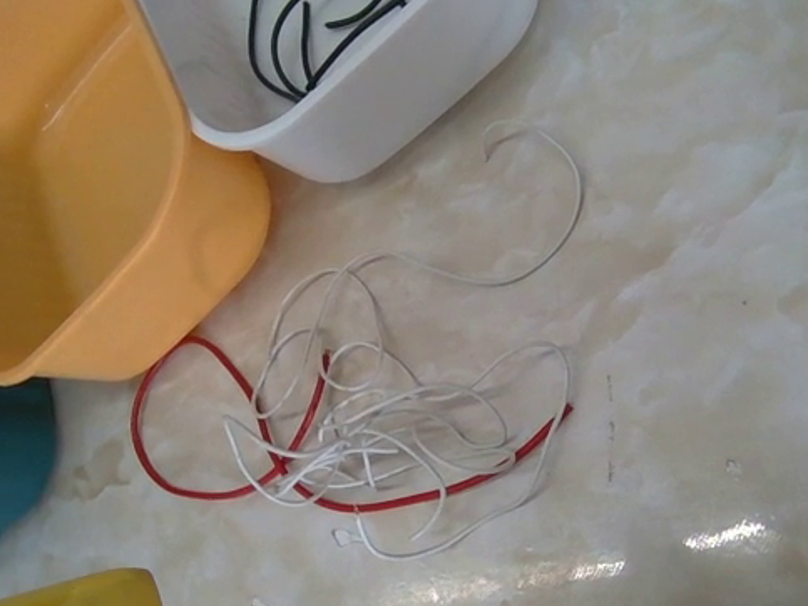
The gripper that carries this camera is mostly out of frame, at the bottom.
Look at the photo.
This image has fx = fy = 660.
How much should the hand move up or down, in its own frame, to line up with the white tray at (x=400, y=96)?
Move the gripper 51 mm up.
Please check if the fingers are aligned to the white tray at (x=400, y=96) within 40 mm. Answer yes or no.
no
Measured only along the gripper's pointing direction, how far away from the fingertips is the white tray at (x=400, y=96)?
Something like 207 mm.
